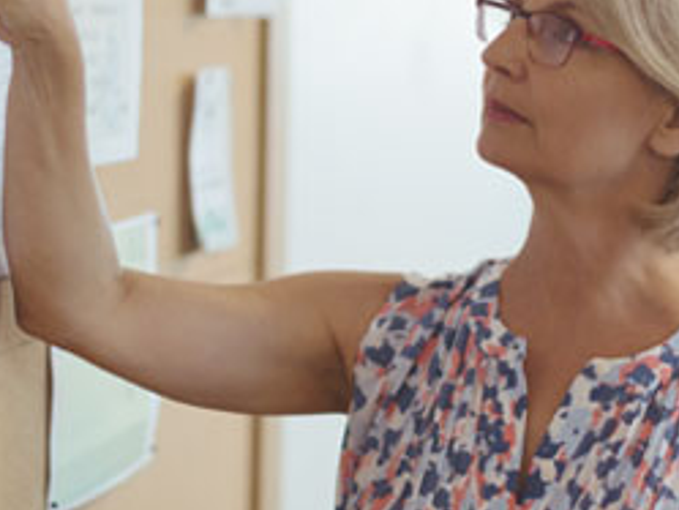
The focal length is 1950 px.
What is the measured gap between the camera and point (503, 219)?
4.45 meters

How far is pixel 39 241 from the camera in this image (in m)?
1.59

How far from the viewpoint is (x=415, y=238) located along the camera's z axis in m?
3.43

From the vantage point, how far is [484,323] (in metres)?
1.79

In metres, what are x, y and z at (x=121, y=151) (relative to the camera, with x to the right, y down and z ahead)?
(-0.20, -0.10, 1.82)

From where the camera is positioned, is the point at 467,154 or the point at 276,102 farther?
the point at 467,154

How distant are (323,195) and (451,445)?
98 centimetres

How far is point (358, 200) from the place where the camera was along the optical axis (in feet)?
9.61

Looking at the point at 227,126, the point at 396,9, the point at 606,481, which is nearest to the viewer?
the point at 606,481

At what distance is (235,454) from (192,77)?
50 centimetres

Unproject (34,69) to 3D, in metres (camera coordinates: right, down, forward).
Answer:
(-0.24, -0.15, 1.54)

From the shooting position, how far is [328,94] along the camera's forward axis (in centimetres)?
265

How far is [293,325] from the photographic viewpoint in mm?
1837

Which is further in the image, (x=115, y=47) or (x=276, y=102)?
(x=276, y=102)

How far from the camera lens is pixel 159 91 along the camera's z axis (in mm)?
1926

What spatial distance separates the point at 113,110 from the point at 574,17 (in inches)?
16.8

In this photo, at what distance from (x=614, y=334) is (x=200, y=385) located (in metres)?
0.38

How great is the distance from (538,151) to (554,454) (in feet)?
0.87

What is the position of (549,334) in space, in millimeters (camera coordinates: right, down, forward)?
(191, 72, 1792)

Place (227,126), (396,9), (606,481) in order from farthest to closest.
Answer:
(396,9) > (227,126) > (606,481)

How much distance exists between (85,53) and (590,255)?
49 cm

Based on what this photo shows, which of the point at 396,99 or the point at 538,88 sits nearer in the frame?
the point at 538,88

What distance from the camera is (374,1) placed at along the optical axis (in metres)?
2.96
